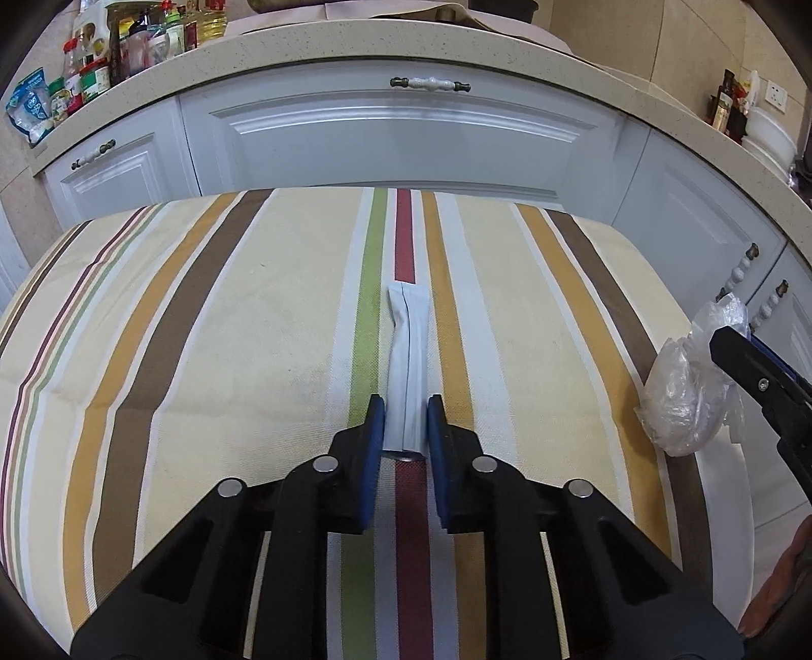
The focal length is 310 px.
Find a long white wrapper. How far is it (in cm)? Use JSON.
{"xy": [407, 388], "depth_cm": 12.9}
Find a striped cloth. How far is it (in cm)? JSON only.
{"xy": [178, 347], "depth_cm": 13.8}
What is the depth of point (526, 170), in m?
0.50
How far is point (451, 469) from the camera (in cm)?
7.9
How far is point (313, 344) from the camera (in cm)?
14.7
